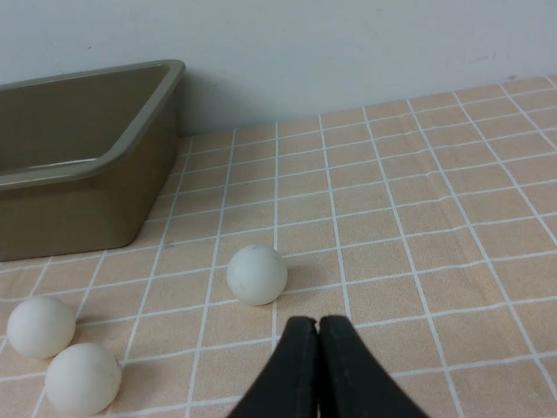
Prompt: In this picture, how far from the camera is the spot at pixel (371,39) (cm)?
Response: 54.4 cm.

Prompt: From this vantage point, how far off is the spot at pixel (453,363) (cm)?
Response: 28.4 cm.

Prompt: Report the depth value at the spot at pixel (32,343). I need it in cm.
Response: 33.3 cm.

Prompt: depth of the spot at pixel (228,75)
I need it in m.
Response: 0.573 m.

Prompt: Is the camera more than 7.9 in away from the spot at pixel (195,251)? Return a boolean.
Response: True

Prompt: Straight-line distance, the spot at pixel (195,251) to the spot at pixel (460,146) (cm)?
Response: 25.2 cm.

